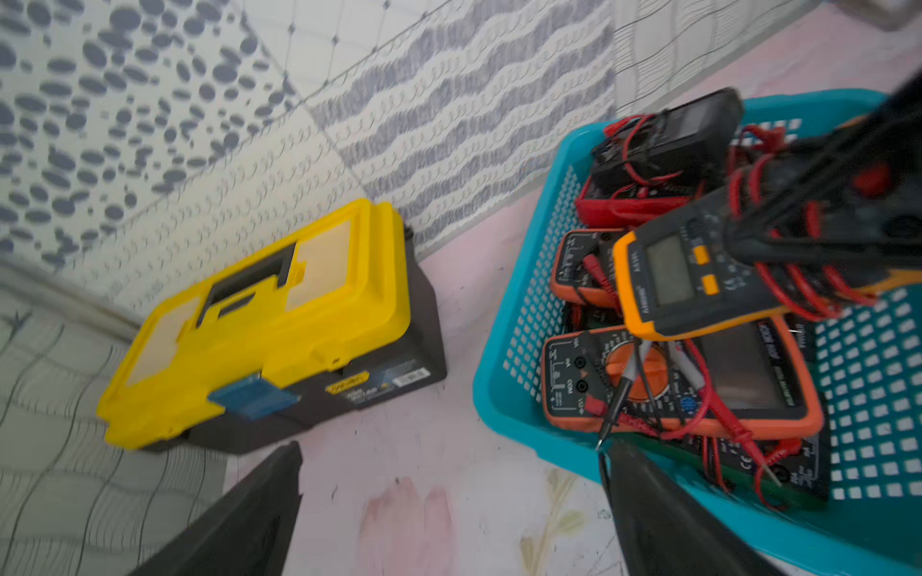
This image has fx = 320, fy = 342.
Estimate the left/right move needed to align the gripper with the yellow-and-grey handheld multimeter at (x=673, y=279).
Right: 12.1 centimeters.
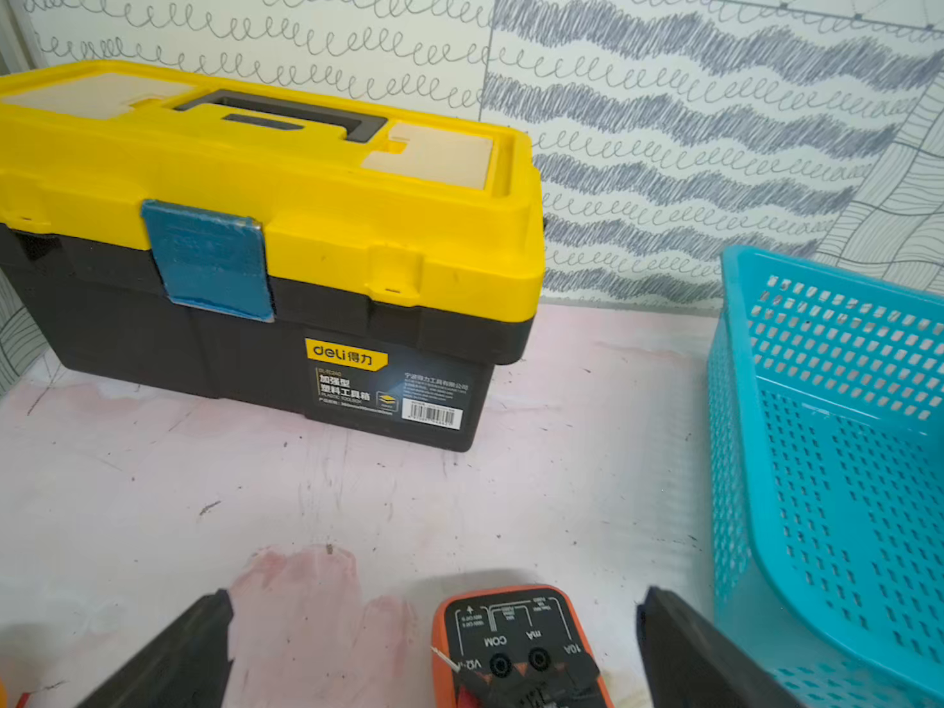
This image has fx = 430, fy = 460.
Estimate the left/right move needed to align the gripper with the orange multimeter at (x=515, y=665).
Right: 3.7 centimeters.
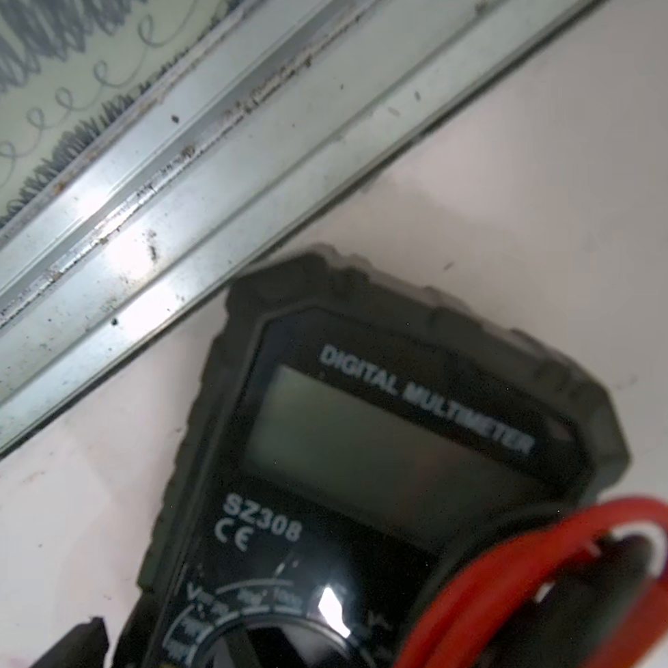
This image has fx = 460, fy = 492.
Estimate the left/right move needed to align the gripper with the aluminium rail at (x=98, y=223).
Left: 6.2 centimeters.
